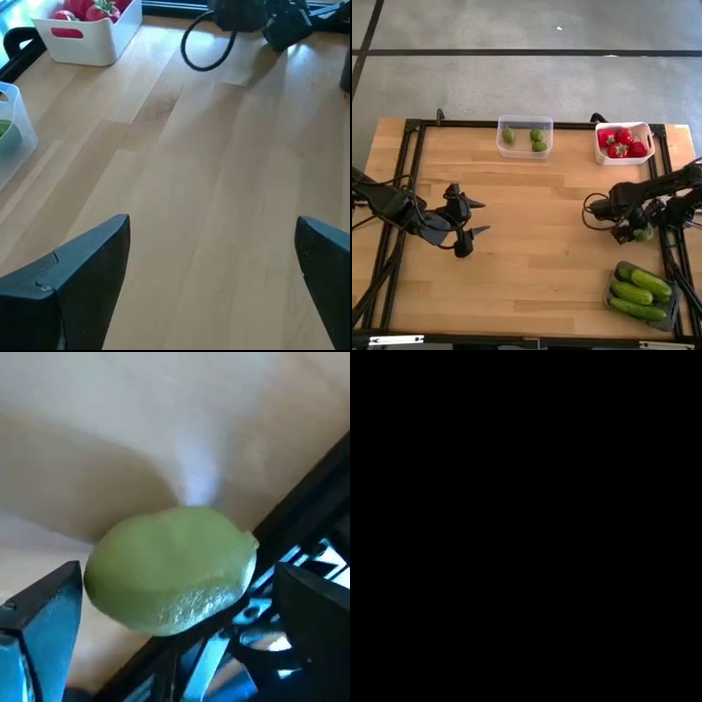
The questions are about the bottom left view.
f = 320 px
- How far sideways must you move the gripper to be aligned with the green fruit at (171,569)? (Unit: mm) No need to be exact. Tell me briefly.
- My estimate is 5 millimetres to the left.
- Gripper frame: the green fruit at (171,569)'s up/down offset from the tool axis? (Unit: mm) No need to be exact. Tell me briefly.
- Should be 5 millimetres up.
